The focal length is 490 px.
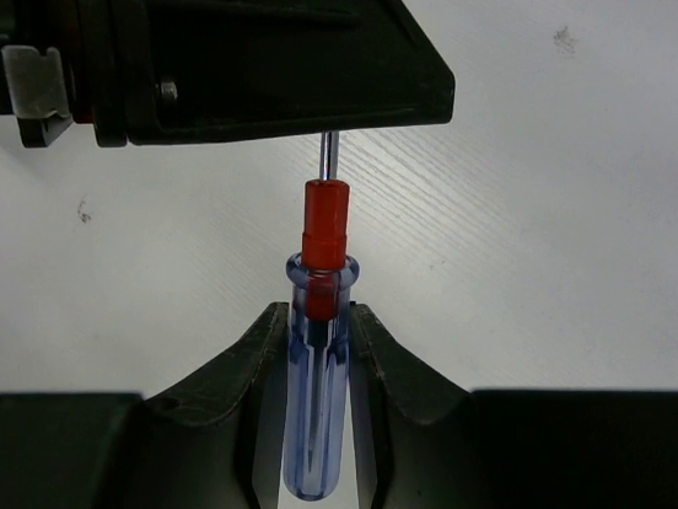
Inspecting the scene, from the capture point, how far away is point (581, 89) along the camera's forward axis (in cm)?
31.7

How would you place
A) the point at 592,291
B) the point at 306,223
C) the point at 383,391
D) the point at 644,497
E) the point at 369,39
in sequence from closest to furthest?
the point at 644,497 < the point at 383,391 < the point at 369,39 < the point at 306,223 < the point at 592,291

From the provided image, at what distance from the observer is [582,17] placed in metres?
0.325

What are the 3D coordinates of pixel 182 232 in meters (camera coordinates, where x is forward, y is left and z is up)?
(0.333, 0.109, 0.015)

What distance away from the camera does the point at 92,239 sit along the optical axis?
34.0cm

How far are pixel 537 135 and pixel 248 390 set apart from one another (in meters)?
0.292

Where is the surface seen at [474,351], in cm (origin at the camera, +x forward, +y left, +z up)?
(29.8, -8.2, -5.8)

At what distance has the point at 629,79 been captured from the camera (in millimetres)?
314

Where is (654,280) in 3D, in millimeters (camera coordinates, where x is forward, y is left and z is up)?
(292, -186, -16)

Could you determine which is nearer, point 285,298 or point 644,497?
point 644,497

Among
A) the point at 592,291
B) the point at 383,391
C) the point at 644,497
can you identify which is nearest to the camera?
the point at 644,497

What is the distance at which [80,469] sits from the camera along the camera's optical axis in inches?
1.18

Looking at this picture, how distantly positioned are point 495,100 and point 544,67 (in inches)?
1.55

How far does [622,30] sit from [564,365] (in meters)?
0.221

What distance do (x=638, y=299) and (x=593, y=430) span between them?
1.001 feet

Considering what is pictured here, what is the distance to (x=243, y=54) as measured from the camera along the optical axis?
0.096 m

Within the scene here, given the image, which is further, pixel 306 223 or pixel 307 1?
pixel 306 223

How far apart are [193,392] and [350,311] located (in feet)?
0.201

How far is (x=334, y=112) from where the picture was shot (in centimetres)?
10.8

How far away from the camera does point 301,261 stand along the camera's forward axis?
0.131 meters

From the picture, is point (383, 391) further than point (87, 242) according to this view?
No

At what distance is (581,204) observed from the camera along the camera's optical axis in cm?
30.5

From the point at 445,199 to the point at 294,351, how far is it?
21.0 centimetres
